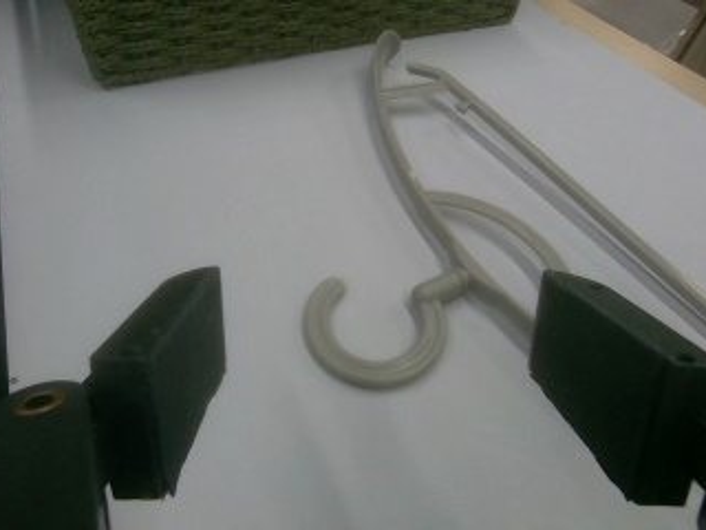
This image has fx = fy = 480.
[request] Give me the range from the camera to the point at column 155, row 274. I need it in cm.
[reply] 23.1 centimeters.
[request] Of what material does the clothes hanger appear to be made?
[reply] The clothes hanger appears to be made of plastic.
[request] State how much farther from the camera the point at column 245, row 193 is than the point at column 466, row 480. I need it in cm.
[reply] 9.0 centimeters.
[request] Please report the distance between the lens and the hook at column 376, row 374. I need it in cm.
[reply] 20.5 centimeters.
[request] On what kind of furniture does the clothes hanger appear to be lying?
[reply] Table
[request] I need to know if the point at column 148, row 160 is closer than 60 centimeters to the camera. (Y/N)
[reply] Y.
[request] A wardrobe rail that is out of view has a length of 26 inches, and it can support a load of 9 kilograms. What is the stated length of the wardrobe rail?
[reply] 26 inches
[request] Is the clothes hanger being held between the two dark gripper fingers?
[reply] No, it is not.
